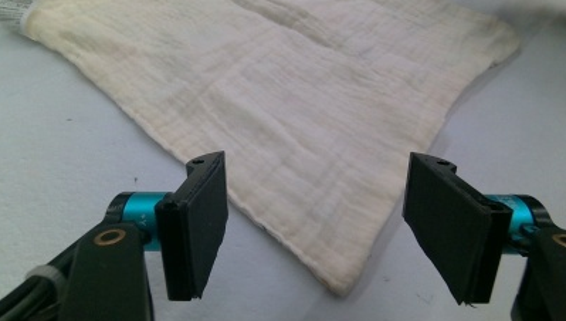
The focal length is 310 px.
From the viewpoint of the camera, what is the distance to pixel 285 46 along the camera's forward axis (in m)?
0.234

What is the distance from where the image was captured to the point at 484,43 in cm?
26.4

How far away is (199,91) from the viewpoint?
0.196 meters

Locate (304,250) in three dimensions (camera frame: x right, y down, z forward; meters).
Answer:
(0.010, 0.041, 0.141)

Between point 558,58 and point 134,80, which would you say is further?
point 558,58

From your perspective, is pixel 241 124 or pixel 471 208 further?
pixel 241 124

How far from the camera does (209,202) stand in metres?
0.084

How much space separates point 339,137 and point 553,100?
178 millimetres

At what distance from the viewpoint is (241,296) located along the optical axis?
0.128 metres

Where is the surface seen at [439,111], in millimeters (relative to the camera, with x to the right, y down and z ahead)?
(106, -33, 206)

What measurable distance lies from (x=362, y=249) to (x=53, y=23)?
0.858ft

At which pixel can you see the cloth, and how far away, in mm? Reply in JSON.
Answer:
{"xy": [298, 95], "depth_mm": 202}

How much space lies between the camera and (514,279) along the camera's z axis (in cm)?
14.3

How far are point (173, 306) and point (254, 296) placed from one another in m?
0.032

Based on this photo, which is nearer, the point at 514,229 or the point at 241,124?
the point at 514,229

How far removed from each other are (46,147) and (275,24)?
18.0 centimetres

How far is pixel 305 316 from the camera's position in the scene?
0.412 ft

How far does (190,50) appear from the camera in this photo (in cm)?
22.0
